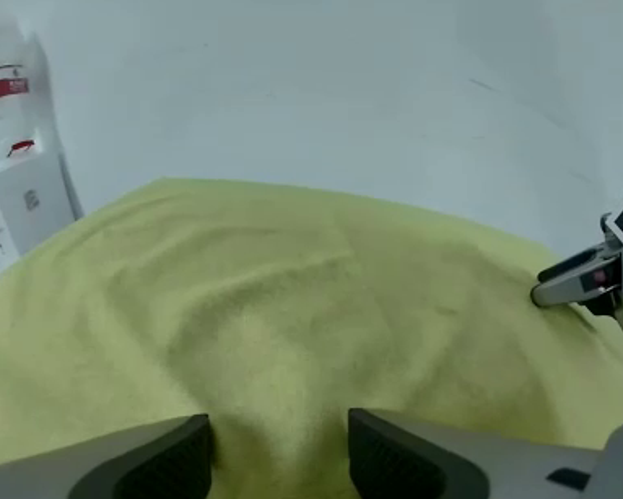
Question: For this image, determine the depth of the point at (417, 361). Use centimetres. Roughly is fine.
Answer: Close to 15 cm.

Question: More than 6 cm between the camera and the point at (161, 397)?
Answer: Yes.

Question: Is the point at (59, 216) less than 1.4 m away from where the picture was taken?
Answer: Yes.

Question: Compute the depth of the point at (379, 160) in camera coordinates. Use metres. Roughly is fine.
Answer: Its depth is about 0.63 m.

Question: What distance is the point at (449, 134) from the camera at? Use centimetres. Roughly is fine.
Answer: About 58 cm.

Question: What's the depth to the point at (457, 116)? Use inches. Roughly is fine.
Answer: The depth is 22 in.

